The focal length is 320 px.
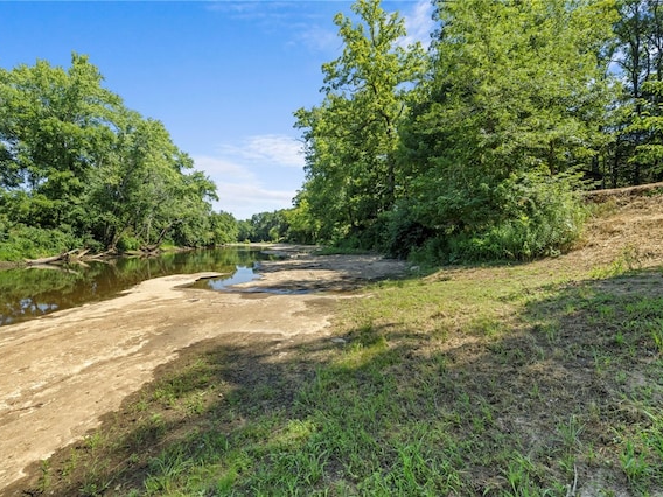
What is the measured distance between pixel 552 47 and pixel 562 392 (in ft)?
40.8

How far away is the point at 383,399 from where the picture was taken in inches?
101

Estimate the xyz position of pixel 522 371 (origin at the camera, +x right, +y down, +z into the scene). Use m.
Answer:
(1.57, 1.01, 2.54)

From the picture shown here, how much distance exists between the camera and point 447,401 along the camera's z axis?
2376 millimetres

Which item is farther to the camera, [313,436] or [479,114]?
[479,114]

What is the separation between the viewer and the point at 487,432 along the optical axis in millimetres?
1974

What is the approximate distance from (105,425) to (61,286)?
37.2ft

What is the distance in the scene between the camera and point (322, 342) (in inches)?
166

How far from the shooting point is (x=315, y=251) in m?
27.7

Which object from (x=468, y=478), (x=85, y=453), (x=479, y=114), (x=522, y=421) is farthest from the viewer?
(x=479, y=114)

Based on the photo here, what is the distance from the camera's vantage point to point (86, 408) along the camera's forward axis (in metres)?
3.07

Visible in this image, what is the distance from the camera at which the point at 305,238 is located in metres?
56.1

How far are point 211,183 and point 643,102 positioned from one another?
132 ft

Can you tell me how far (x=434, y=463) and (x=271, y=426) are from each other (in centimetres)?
124

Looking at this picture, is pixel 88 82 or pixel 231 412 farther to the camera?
pixel 88 82

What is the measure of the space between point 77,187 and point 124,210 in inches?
134

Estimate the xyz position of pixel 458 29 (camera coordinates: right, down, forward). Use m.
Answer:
(4.15, -7.14, 10.18)

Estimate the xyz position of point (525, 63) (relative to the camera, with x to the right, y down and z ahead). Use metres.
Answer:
(5.91, -5.61, 9.40)

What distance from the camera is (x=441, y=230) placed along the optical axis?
41.0 feet

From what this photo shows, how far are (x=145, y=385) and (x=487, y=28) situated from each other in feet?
39.2

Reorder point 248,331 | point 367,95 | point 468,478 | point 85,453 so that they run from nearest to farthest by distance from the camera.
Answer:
point 468,478, point 85,453, point 248,331, point 367,95

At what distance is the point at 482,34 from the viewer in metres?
9.41
